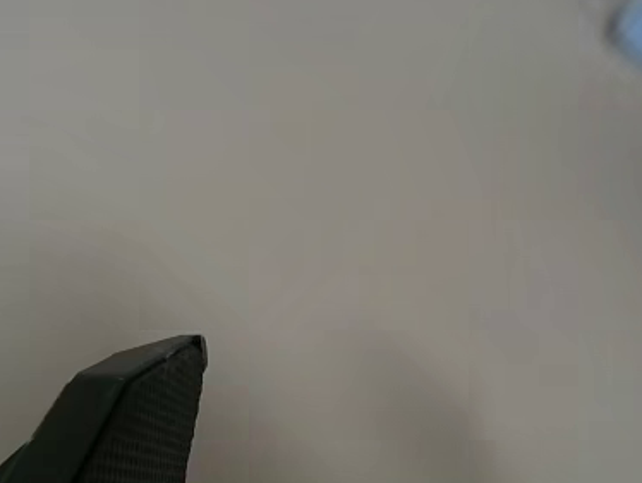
Query: What is the distance between the camera and the spot at pixel (129, 427)? Answer in a sentence.
Result: Its depth is about 0.073 meters.
Query: Next, the distance between the spot at pixel (129, 427) and the spot at pixel (423, 401). Tell me briefly.
Result: 0.097 meters or so.
Query: depth of the spot at pixel (96, 456)
Answer in a sentence.
Result: I'd say 0.065 meters.
Query: What's the camera's distance to the spot at pixel (611, 33)? Tell me briefly.
Result: Looks like 0.441 meters.
Query: Tell me the distance from the viewpoint to the spot at pixel (423, 401). Answer in a sentence.
Result: The spot at pixel (423, 401) sits about 0.157 meters away.
Query: From this vantage point, how far off is the spot at pixel (72, 427)? Tell me briefly.
Result: Somewhere near 0.069 meters.
Query: Quick one: depth of the spot at pixel (127, 403)? Tell me briefly.
Result: About 0.073 meters from the camera.
Query: How far off is the spot at pixel (72, 427) from the spot at pixel (96, 456)? Tell me briefly.
Result: ~0.005 meters
